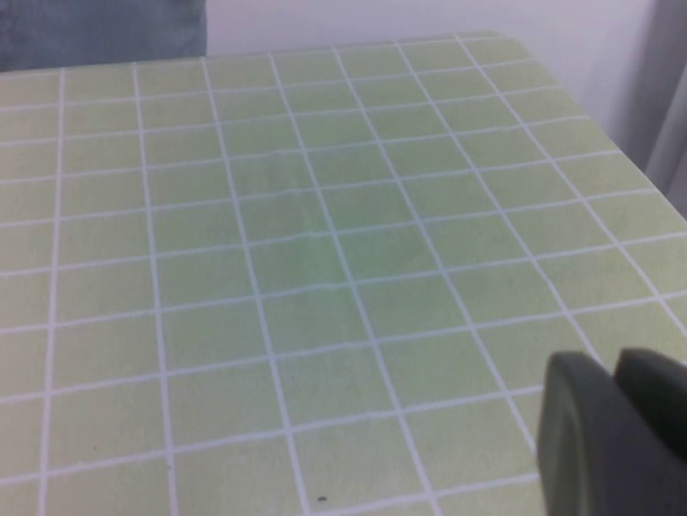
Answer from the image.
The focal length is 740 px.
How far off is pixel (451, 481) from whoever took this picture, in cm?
36.1 centimeters
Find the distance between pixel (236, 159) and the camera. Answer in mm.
572 millimeters
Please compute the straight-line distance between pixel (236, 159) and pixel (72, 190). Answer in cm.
12.3 centimeters
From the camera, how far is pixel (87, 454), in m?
0.354 meters
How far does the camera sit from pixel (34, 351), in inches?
15.8 inches
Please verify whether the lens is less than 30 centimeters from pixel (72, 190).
no
